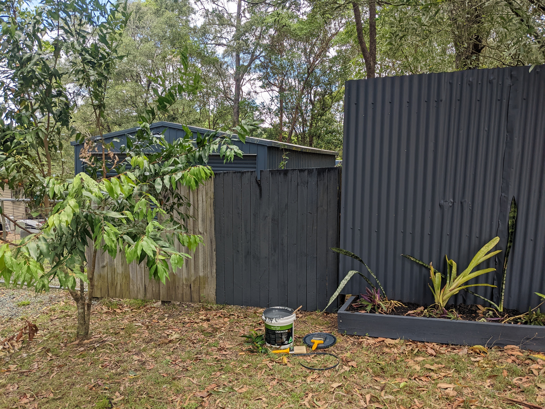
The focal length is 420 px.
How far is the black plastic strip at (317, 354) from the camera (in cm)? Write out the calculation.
Edges: (299, 361), (339, 363)
Real size ≈ 29.2 cm
Size in pixels = √((339 - 299)² + (363 - 361)²) = 40 px
Depth = focal length · real size / size in pixels = 420 · 29.2 / 40 = 306.6 cm
